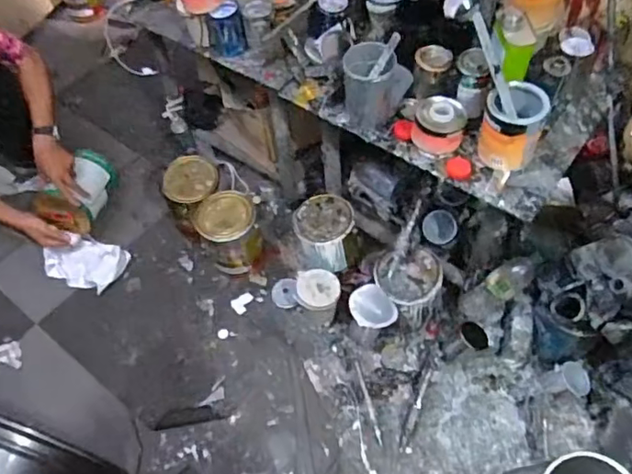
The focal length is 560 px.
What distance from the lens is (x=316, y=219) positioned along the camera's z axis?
1.460 metres

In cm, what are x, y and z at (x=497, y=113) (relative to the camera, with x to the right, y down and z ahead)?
(33.1, -22.5, 100.9)

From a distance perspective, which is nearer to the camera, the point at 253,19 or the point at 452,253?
the point at 253,19

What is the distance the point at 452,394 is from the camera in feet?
4.596

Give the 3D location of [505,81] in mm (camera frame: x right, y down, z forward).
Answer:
(353, -289, 1030)

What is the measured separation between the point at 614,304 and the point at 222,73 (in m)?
1.109

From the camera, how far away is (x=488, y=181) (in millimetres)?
1073

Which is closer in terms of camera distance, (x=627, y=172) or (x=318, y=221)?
(x=627, y=172)

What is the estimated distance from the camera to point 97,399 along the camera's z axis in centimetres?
141.8

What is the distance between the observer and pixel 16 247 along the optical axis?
66.65 inches

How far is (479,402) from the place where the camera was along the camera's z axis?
54.06 inches

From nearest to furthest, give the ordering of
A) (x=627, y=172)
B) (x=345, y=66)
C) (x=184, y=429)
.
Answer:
(x=345, y=66) → (x=627, y=172) → (x=184, y=429)

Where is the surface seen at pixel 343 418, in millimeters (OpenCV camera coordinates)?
(68, 447, 1369)

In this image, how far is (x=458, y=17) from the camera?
4.062ft

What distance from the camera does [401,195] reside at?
1.425 metres

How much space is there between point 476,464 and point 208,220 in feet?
2.970

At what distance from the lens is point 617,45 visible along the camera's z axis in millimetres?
1198

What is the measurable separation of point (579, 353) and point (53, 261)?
4.866 ft

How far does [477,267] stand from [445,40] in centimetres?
53.9

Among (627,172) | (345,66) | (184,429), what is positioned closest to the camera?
(345,66)

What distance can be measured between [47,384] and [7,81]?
1024mm

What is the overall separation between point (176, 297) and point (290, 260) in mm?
345

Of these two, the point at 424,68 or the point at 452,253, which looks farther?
the point at 452,253
